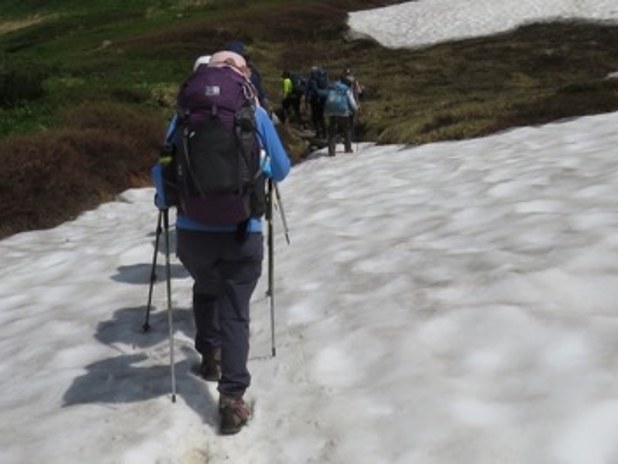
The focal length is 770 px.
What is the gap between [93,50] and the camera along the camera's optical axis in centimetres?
3784

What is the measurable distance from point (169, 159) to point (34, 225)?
9457mm

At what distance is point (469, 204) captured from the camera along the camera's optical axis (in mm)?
9759

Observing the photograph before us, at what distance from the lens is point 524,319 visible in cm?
585

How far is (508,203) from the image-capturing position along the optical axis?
9.31 m

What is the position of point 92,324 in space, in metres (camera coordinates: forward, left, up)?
(7.82, 2.23, -0.95)

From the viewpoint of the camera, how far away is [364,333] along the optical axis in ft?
21.1

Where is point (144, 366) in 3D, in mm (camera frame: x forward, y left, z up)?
(6624, 1431, -1167)

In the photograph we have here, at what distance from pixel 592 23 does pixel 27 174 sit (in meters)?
26.3

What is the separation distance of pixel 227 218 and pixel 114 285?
4.24 meters

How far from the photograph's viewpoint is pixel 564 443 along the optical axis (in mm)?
4375

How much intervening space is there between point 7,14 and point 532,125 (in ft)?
199

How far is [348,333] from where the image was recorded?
257 inches

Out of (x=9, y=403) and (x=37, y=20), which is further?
(x=37, y=20)

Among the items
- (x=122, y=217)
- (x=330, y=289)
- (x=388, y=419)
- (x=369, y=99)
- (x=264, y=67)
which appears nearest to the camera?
(x=388, y=419)

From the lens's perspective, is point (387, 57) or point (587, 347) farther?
point (387, 57)

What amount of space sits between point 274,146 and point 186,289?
3.68 metres

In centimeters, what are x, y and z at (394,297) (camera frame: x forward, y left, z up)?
(698, -76, -59)

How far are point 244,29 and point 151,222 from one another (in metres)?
26.1

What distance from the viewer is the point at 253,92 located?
5.76 meters

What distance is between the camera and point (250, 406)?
5.80 m

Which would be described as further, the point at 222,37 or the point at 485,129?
the point at 222,37

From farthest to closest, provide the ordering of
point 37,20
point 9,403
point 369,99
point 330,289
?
point 37,20, point 369,99, point 330,289, point 9,403
